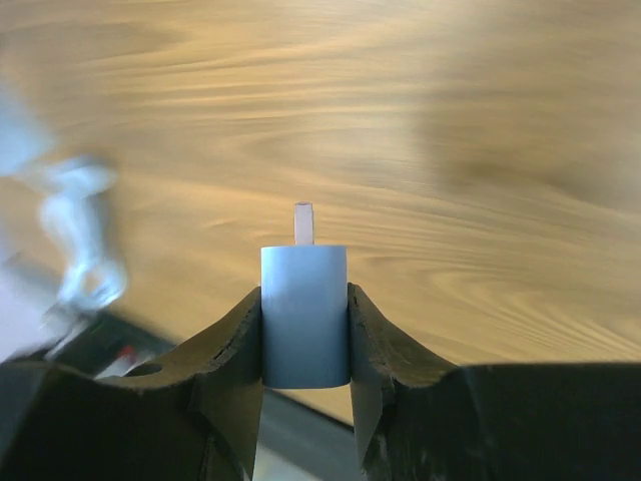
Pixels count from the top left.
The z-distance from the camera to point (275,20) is 18.4 cm.
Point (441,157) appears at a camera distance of 17.9 cm.
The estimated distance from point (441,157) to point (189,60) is 15.1 cm.
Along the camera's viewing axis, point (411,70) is 16.5 cm out.
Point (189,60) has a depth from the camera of 22.3 cm.
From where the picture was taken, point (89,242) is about 39.4 cm away.
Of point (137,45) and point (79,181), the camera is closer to point (137,45).
